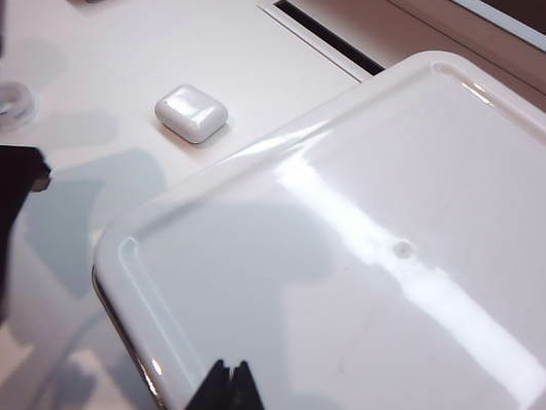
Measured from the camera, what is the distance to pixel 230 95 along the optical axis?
41.9cm

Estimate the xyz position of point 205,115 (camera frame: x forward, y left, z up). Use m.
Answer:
(0.381, 0.055, 0.073)

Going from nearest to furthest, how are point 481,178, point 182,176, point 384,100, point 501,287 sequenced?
point 501,287, point 481,178, point 384,100, point 182,176

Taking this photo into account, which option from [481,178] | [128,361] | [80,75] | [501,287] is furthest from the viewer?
[80,75]

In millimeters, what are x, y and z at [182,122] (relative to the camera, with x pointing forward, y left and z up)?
(379, 73, 67)

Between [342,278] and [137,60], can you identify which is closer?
[342,278]

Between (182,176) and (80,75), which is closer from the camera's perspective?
(182,176)

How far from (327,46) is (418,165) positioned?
31.2 cm

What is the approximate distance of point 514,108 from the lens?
17.8cm

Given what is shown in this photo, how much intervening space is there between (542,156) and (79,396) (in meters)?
0.275

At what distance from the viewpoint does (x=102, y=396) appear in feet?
0.928

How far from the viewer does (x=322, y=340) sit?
13.6cm

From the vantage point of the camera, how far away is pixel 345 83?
41.8cm

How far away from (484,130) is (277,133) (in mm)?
77

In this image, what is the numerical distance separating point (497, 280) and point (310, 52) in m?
0.348

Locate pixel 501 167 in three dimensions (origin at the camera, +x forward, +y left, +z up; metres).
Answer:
(0.165, -0.081, 0.013)

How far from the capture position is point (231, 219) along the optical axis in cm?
15.9

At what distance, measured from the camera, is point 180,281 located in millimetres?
148

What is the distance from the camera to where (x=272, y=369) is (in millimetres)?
132

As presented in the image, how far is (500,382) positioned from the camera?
0.415 feet

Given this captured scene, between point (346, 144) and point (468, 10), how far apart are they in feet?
1.226

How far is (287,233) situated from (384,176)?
0.041 meters
